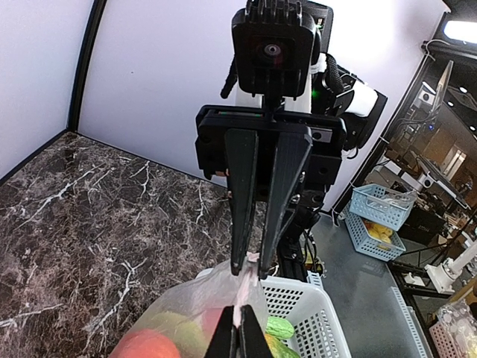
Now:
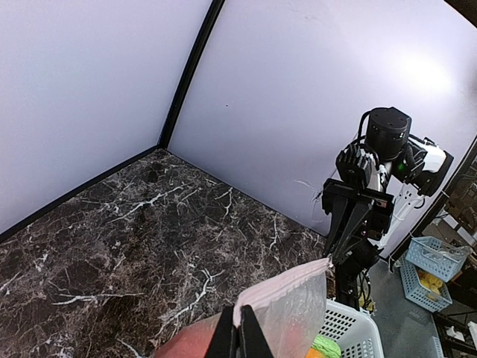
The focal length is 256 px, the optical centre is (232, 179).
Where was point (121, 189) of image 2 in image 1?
[26, 187]
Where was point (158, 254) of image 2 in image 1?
[71, 254]
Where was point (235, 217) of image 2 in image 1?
[153, 194]
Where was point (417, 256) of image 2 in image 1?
[362, 206]
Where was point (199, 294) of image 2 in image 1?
[122, 293]
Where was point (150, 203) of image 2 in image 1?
[59, 196]
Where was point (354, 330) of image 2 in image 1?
[303, 303]
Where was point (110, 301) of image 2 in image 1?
[29, 321]
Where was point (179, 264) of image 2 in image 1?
[95, 261]
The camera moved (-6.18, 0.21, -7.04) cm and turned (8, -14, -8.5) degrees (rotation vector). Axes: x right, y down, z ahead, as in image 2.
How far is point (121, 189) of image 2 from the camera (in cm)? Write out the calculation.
In image 1: (26, 187)
Lens distortion: too large to triangulate
Estimated depth ≈ 62.8 cm
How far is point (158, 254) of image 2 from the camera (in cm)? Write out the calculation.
In image 1: (71, 254)
Lens distortion: too large to triangulate
Estimated depth ≈ 51.3 cm
